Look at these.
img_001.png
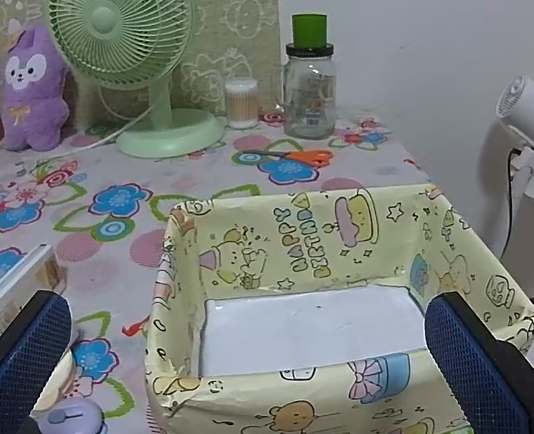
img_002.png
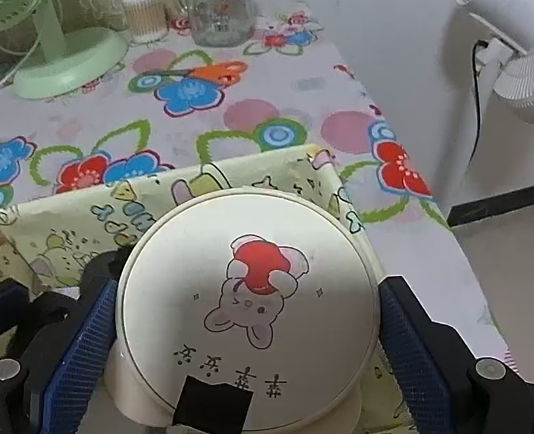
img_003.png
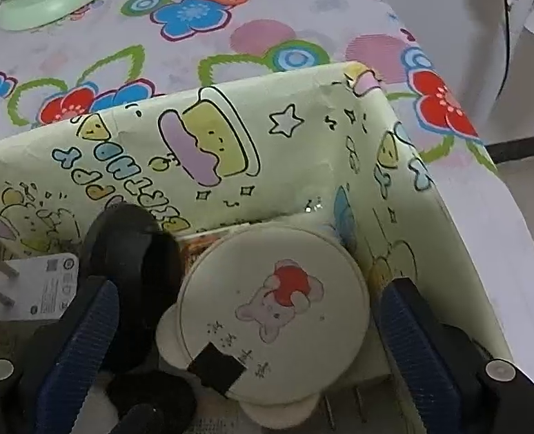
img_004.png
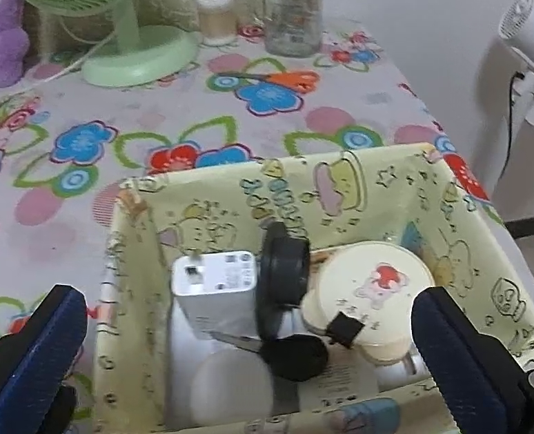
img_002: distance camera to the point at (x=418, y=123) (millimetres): 838
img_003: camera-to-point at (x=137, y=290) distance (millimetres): 148
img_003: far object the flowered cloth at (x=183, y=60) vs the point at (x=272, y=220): flowered cloth at (x=183, y=60)
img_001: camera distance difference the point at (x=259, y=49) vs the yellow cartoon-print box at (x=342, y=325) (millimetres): 389
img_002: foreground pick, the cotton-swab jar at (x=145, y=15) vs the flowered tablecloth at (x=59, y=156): flowered tablecloth
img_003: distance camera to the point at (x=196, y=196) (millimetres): 179
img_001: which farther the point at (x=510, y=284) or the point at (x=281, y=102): point at (x=281, y=102)
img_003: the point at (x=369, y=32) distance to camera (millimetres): 317
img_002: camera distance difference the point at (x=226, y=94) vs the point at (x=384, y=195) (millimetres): 110
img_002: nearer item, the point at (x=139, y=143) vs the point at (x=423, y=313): point at (x=423, y=313)
